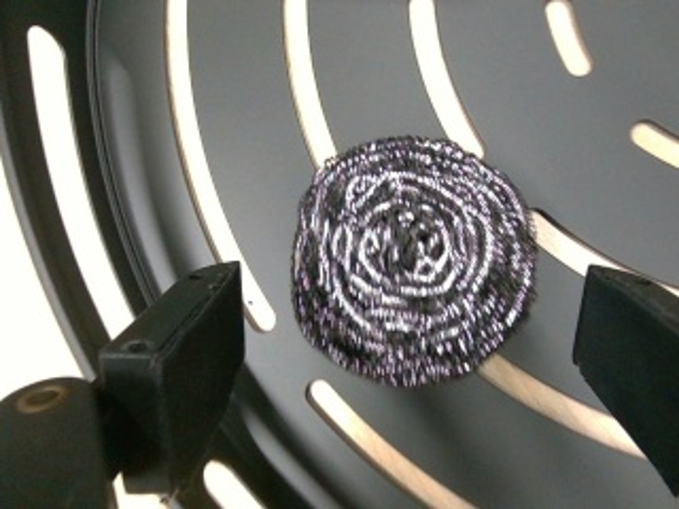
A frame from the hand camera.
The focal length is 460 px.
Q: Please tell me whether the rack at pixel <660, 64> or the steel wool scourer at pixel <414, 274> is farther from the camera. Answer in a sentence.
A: From the camera's viewpoint, the farther of the rack at pixel <660, 64> and the steel wool scourer at pixel <414, 274> is the rack.
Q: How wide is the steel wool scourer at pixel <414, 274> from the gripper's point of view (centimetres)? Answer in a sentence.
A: A grasp on the steel wool scourer at pixel <414, 274> requires a jaw opening of about 5.5 centimetres.
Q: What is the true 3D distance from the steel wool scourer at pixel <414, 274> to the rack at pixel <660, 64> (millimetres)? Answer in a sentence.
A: The distance from the steel wool scourer at pixel <414, 274> to the rack at pixel <660, 64> is 102 millimetres.
